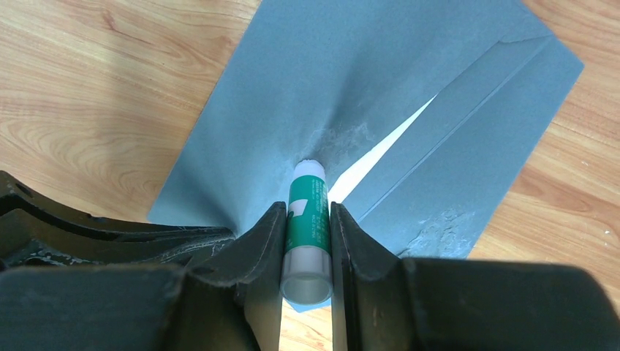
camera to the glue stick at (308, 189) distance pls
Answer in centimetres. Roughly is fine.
~15 centimetres
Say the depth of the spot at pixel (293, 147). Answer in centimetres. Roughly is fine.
~17 centimetres
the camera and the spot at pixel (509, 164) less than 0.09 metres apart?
No
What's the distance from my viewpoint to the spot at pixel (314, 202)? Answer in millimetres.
~140 millimetres
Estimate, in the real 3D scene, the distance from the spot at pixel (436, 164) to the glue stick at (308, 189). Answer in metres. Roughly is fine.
~0.07 metres
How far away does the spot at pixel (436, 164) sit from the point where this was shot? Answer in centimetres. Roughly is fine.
~17 centimetres
